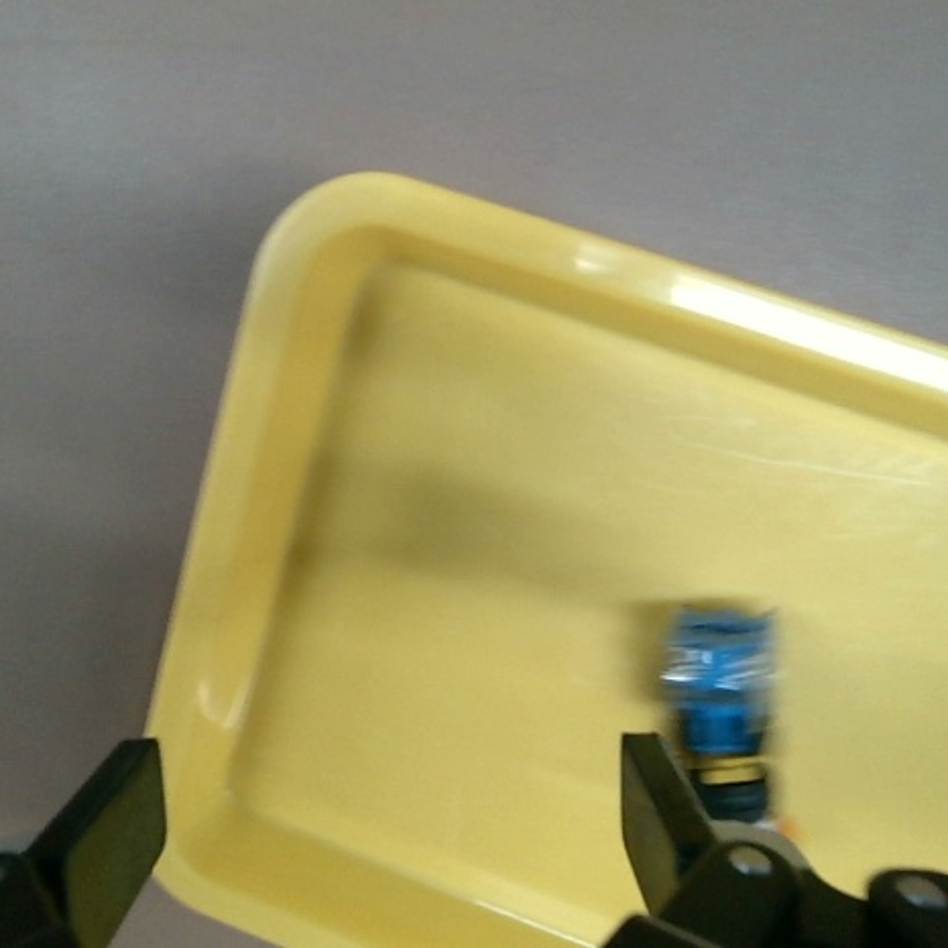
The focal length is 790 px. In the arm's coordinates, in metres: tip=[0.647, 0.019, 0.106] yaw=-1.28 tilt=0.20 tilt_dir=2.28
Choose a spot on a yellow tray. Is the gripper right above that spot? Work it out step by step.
Yellow tray: pixel (513, 434)
Spot straight below the gripper: (465, 578)
Error right in the image ≈ 0.016 m
Error up in the image ≈ 0.050 m
Image right, in the arm's axes = (cos(yaw), sin(yaw)) = (cos(-1.28), sin(-1.28)) = (0.287, -0.958)
Image up, in the arm's axes = (-sin(yaw), cos(yaw)) = (0.958, 0.287)
Move = error right × image right + error up × image up = 0.016 × (0.287, -0.958) + 0.050 × (0.958, 0.287) = (0.052, -0.001) m
Goal = tip + move = (0.647, 0.019) + (0.052, -0.001) = (0.699, 0.018) m
Length of the move = √(0.052² + (-0.001)²) = 0.052 m
Lined up (within 0.02 m)? 0.052 ≥ 0.02, so no
